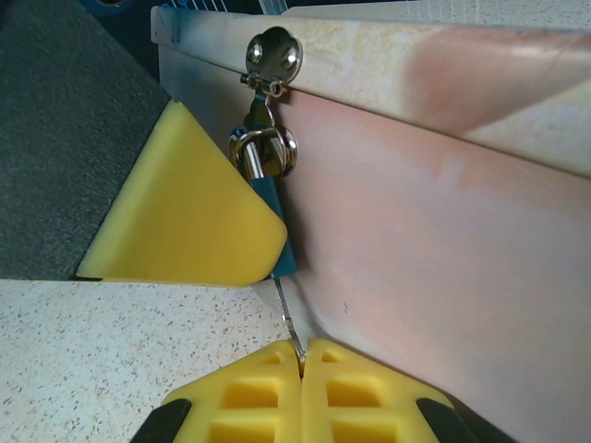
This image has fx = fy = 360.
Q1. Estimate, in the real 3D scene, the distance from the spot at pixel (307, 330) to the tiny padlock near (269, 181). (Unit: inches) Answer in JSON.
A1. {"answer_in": 1.6}

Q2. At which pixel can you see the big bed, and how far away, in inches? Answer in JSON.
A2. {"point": null, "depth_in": null}

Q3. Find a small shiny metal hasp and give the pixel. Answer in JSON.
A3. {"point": [274, 51]}

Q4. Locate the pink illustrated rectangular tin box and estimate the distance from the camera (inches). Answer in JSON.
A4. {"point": [443, 212], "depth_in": 2.3}

